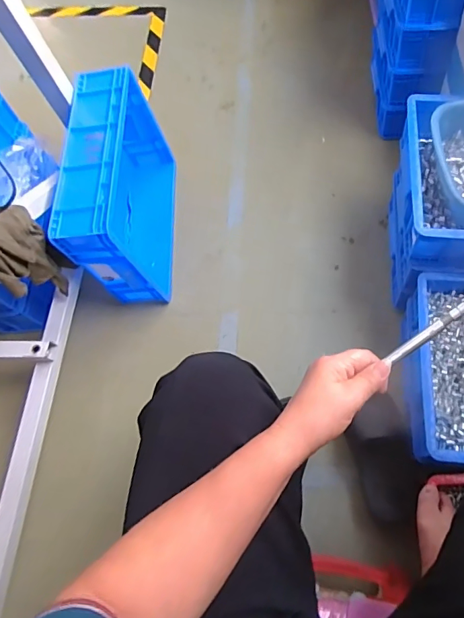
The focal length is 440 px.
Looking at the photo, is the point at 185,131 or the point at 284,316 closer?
the point at 284,316

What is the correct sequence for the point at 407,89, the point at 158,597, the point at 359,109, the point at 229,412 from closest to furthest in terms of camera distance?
the point at 158,597
the point at 229,412
the point at 407,89
the point at 359,109

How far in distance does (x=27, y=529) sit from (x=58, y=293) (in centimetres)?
41.2

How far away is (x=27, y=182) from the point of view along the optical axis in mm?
922

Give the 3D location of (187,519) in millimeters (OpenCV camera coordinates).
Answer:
(-32, 171, 381)

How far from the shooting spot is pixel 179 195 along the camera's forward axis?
1117 millimetres

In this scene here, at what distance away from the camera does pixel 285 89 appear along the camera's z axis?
119.7cm

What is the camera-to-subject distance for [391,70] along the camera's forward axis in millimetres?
936

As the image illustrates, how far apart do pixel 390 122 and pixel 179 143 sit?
551 mm

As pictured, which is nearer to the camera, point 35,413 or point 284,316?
point 35,413

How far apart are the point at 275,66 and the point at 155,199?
56.5 centimetres

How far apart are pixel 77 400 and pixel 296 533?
0.629 m

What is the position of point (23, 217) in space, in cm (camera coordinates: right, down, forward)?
(-32.1, -15.0, 74.5)

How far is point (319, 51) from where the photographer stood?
4.075ft

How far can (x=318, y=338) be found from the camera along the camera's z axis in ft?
3.000

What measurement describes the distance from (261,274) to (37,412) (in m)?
0.494

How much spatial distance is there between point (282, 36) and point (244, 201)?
63.8 centimetres

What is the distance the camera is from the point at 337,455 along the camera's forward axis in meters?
0.818

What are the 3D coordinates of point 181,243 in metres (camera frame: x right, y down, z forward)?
(-0.110, -0.160, 1.055)

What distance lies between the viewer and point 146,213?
3.609ft

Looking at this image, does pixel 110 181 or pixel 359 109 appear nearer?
pixel 110 181

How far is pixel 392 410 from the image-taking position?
74.8 cm

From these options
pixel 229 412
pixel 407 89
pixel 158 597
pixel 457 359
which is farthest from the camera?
pixel 407 89
